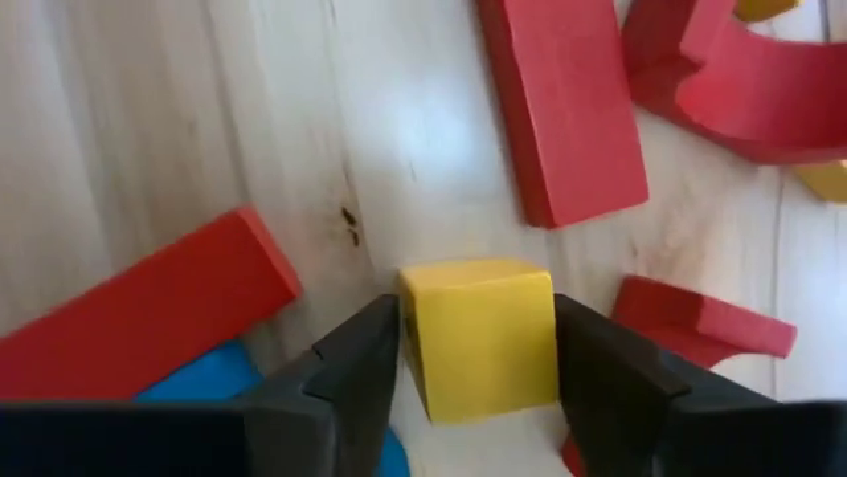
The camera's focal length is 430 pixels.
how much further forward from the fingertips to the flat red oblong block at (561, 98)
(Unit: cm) Around 1.4cm to go.
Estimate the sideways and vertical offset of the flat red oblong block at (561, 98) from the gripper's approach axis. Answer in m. Move the gripper 0.022m to the right and 0.051m up.
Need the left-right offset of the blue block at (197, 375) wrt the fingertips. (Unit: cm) Approximately 6.3cm to the left.
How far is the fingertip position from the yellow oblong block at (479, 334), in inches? Close to 0.9in.
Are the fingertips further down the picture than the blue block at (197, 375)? No.
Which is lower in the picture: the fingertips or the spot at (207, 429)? In the picture, the spot at (207, 429) appears lower than the fingertips.
